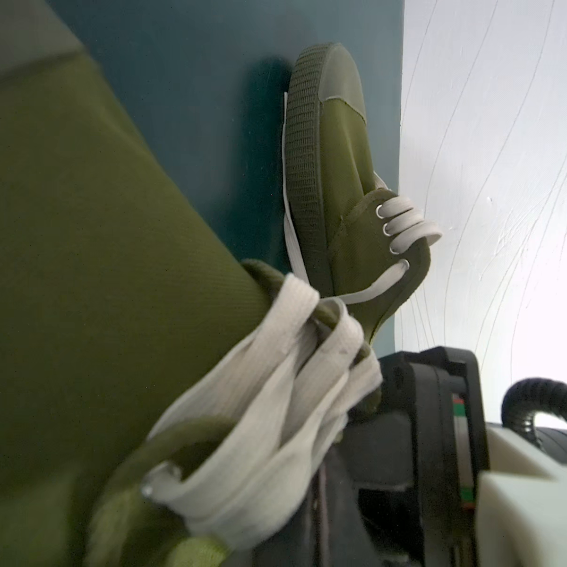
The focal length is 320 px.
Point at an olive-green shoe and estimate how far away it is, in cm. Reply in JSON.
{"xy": [359, 235], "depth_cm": 20.6}
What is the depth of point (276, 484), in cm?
6.7
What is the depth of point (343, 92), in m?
0.209
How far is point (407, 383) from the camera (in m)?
0.105
